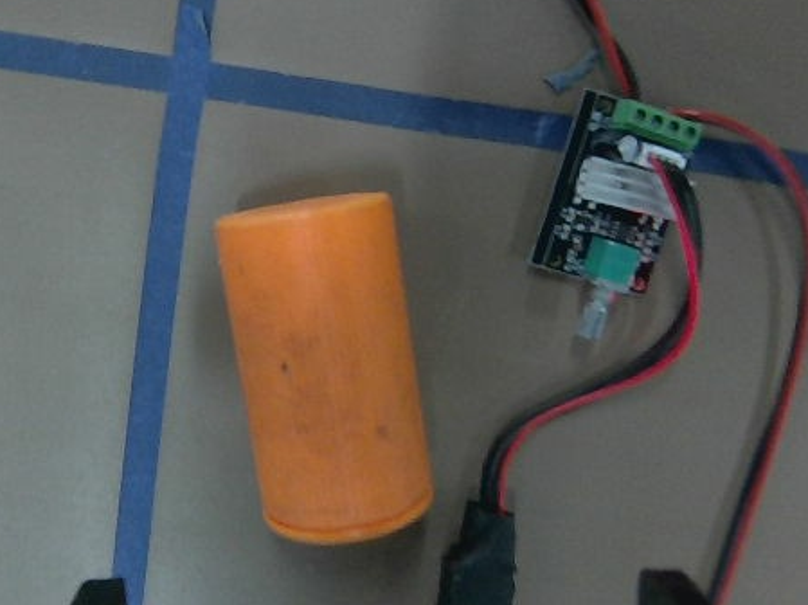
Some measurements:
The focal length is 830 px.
- Tell me how far into the scene the orange cylinder seen at (312,267) sits, measured from the camera. Answer in millimeters.
- 194 mm
- I'd like to know the width of the orange cylinder seen at (312,267). Answer in millimeters.
- 43 mm
- Estimate the actual length of the orange cylinder seen at (312,267). Answer in millimeters.
- 84 mm
